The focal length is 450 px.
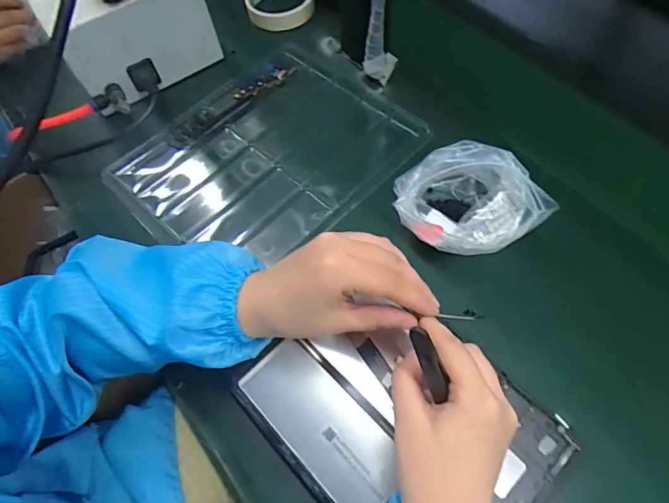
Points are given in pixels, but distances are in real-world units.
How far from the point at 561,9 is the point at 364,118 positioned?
0.35 meters

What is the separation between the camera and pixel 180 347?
306mm

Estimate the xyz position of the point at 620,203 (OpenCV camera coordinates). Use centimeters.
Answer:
(26.5, -4.4, 42.1)

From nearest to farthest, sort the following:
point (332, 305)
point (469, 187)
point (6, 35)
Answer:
point (332, 305) → point (469, 187) → point (6, 35)

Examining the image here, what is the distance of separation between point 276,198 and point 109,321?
0.19 metres

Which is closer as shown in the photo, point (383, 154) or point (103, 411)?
point (383, 154)

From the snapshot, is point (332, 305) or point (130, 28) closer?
point (332, 305)

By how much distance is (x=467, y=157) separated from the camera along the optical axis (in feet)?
1.25

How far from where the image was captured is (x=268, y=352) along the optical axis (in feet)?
1.15

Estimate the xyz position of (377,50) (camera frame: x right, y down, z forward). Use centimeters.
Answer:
(4.5, -21.3, 48.2)

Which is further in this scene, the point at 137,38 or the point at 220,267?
the point at 137,38

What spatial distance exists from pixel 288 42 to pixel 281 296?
402 mm

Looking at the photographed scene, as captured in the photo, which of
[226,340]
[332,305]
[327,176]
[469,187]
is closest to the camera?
[332,305]

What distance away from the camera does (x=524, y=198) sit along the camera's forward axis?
37.8cm

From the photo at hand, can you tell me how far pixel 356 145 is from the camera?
1.602ft

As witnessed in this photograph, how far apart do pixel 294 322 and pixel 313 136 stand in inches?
10.46

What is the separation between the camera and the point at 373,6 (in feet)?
1.45

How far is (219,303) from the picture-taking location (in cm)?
31.0

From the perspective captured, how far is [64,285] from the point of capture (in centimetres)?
33.1

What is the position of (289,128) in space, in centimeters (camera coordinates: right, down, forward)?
(-5.0, -13.5, 50.1)

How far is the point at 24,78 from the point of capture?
58.1 cm

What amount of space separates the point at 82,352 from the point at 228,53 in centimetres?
39.3

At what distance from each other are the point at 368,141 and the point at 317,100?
0.08 metres
